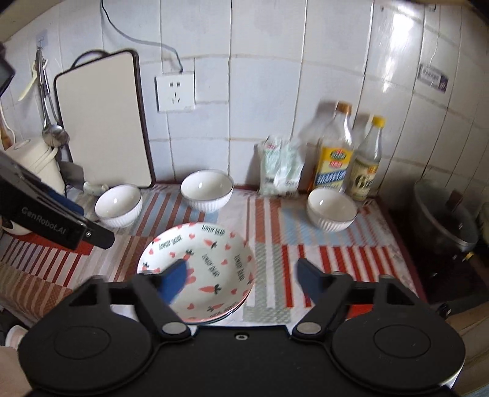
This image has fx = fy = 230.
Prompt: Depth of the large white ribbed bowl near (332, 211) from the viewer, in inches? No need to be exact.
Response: 20

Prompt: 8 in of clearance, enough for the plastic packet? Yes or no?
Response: Yes.

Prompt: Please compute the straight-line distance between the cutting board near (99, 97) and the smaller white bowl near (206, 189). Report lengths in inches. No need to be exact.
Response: 14

